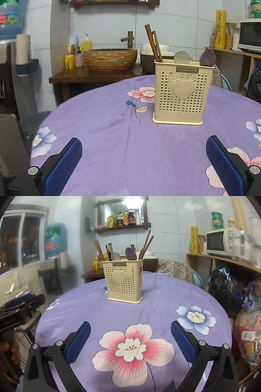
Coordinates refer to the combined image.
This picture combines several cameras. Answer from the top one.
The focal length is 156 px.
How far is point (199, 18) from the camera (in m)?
1.313
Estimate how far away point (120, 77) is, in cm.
91.3
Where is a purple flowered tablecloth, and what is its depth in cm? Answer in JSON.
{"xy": [143, 164], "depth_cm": 25.4}
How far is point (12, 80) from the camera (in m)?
0.631
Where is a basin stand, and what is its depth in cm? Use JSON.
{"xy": [80, 75], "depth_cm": 90.4}
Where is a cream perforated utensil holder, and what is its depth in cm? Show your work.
Position in the image: (181, 96)
Edges: (155, 90), (208, 94)
Apparent span = √((208 - 155)² + (94 - 90)²) = 53 px
Physical span ≈ 13.0 cm
Depth = focal length × physical span / apparent span = 156 × 13.0 / 53 = 38.3 cm
